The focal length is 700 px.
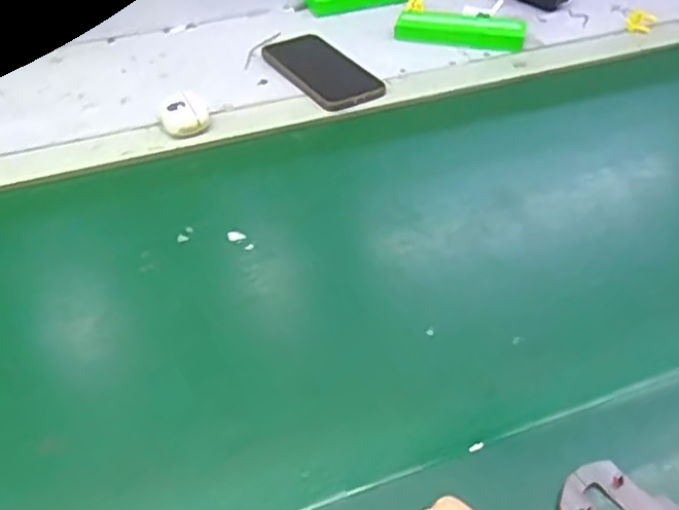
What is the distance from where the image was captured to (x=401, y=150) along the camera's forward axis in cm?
66.0

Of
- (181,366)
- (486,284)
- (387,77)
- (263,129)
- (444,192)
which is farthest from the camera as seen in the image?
(387,77)

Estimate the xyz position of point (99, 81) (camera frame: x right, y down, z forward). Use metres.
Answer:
(-0.265, -0.191, 0.771)

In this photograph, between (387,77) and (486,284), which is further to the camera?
(387,77)

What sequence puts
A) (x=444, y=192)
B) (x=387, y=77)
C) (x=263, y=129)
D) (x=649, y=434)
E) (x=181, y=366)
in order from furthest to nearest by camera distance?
(x=387, y=77)
(x=263, y=129)
(x=444, y=192)
(x=181, y=366)
(x=649, y=434)

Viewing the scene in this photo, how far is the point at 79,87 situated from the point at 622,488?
2.148 ft

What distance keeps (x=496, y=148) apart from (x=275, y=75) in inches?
10.55

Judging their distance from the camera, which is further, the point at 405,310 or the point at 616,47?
the point at 616,47

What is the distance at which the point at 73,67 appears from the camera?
80.7cm

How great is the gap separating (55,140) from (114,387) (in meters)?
0.301

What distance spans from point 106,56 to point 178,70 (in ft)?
0.343

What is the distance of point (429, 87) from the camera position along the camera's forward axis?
755 mm

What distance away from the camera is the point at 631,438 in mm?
449

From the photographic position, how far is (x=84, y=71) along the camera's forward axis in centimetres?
79.6

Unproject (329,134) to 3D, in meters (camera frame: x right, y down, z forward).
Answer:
(-0.010, -0.118, 0.685)

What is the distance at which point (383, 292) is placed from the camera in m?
0.541

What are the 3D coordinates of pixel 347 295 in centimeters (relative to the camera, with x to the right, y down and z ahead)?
(0.6, 3.2, 54.6)

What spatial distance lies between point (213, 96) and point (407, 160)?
23.9 centimetres

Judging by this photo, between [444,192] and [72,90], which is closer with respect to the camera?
[444,192]

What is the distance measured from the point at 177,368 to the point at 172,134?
268 mm

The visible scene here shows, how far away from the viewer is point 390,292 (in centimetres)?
54.0

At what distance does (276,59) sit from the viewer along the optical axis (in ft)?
2.598

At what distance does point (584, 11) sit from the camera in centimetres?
89.0
